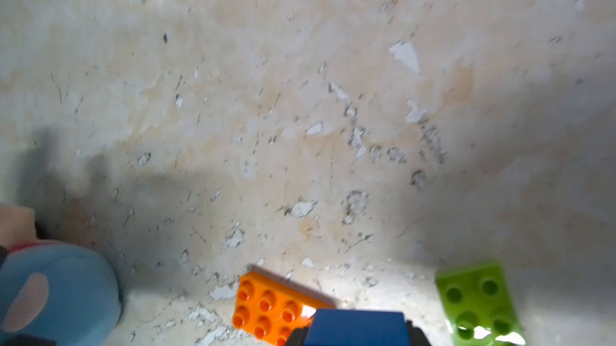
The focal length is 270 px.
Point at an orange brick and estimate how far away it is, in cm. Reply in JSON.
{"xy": [273, 309], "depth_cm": 16.6}
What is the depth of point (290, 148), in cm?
16.9
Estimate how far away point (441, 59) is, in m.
0.14
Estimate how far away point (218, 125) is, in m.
0.18
